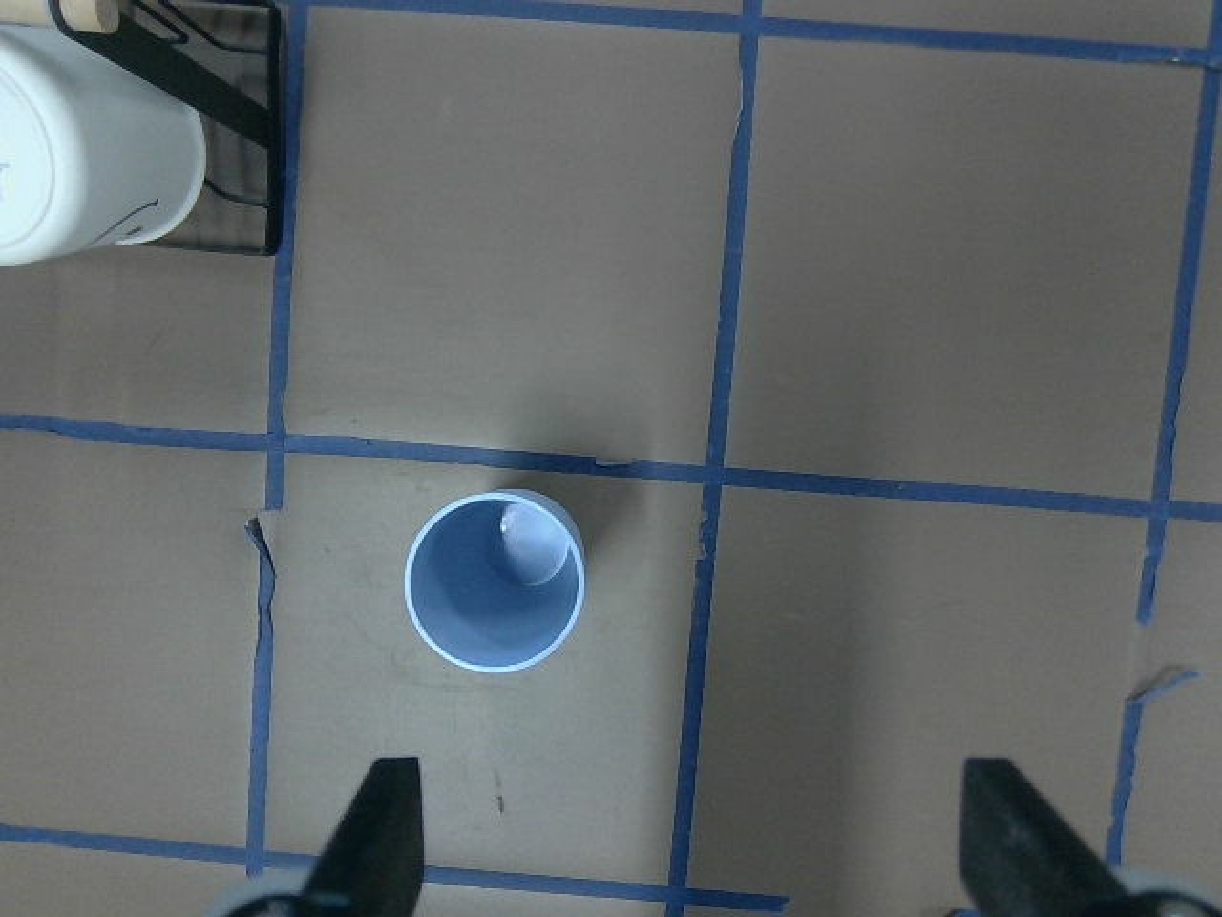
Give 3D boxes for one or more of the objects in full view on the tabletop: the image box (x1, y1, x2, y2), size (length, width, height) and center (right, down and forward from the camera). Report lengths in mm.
blue plastic cup: [405, 491, 586, 672]; [76, 74, 96]; [-52, 54, 443] mm

